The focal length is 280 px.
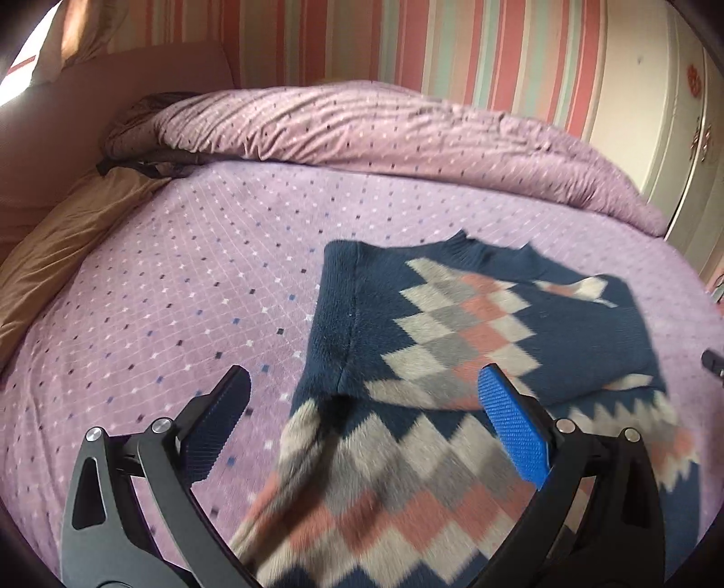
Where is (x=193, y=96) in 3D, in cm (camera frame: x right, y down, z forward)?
(-60.5, -69.7, 68.8)

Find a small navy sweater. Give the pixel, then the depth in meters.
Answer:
(452, 326), 0.264 meters

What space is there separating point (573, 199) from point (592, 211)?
4.35 inches

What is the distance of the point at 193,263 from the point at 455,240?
387 millimetres

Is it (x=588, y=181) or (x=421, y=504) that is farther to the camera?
(x=588, y=181)

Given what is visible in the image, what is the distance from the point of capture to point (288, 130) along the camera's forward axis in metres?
0.56

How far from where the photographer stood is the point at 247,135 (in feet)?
1.84

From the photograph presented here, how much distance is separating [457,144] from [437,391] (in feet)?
1.86

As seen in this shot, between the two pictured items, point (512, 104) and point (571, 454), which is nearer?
point (571, 454)

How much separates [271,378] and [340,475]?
112 mm

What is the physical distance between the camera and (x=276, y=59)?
1.11 metres

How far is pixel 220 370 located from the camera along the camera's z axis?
239mm

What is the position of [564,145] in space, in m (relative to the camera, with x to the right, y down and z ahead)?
(0.695, -0.494, 0.670)

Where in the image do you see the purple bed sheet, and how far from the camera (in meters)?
[181,272], 0.342 meters

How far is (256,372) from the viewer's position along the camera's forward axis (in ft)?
0.80

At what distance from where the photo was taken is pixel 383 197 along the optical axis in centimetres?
51.2

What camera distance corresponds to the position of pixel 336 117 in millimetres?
562

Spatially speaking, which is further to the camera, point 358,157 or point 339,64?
point 339,64

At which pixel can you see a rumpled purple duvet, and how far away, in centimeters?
[384,131], 55.7 centimeters

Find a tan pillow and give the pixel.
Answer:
(59, 253)

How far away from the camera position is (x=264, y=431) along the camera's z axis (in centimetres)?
20.2
